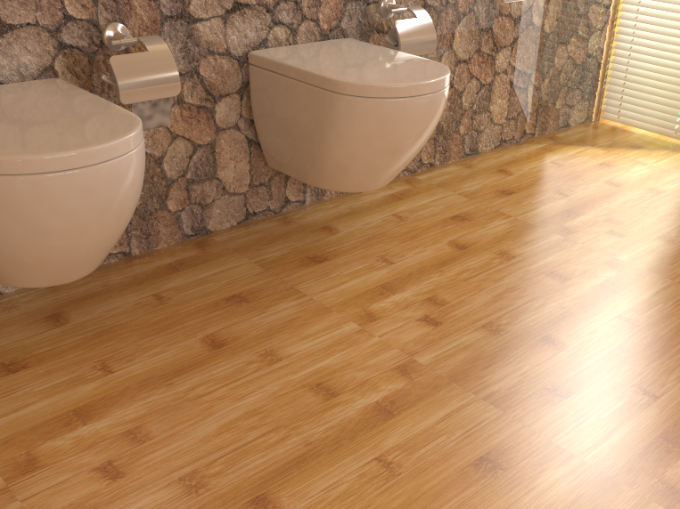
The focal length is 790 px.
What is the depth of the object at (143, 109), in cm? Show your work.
Opposite edges: (108, 79), (170, 101)
Real size ≈ 15.6 cm
Apparent size = √((170 − 108)² + (101 − 79)²) = 66 px
Distance from the camera = focal length × real size ÷ apparent size = 790 × 15.6 ÷ 66 = 186.7 cm
